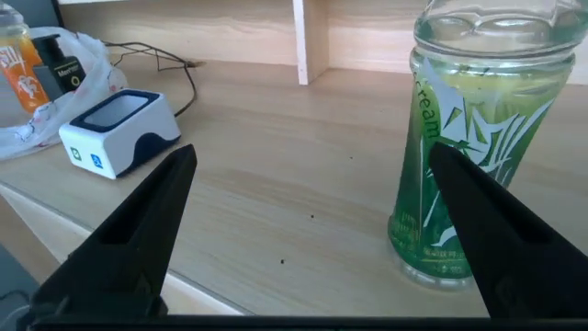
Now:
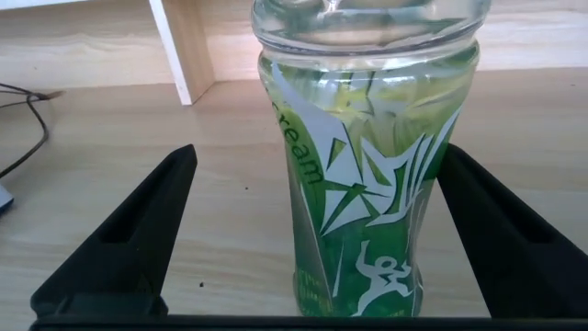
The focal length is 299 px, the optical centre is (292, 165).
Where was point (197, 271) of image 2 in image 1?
[308, 207]
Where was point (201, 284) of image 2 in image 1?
[312, 216]
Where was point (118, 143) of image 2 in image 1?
[249, 108]
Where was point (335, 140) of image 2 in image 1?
[455, 108]
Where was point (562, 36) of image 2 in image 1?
out of view
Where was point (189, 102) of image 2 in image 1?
[306, 83]
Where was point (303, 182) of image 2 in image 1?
[424, 136]
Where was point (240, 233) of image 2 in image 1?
[343, 188]
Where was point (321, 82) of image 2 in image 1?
[452, 71]
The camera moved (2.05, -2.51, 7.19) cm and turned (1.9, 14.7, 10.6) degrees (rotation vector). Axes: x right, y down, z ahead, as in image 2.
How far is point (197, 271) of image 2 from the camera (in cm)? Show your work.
Same point in image 1: (308, 207)
Lens distortion: small
Corrected for the turn = (308, 207) rotated by (-1.9, -14.7, -10.6) degrees = (239, 221)
Parallax in y = 221 - 271 = -50 px
Pixels from centre = 221 - 165 = 56 px
Depth = (focal length * move down - pixels from centre * move ahead) / parallax = (299 * (-2.51) - 56 * 7.19) / (-50) = (-750.49 - 402.64) / (-50) = -1153.13 / (-50) = 23.1 cm
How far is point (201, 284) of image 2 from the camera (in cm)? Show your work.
Same point in image 1: (312, 216)
Lens distortion: small
Corrected for the turn = (312, 216) rotated by (-1.9, -14.7, -10.6) degrees = (245, 229)
Parallax in y = 229 - 284 = -55 px
Pixels from centre = 229 - 165 = 64 px
Depth = (focal length * move down - pixels from centre * move ahead) / parallax = (299 * (-2.51) - 64 * 7.19) / (-55) = (-750.49 - 460.16) / (-55) = -1210.65 / (-55) = 22.0 cm
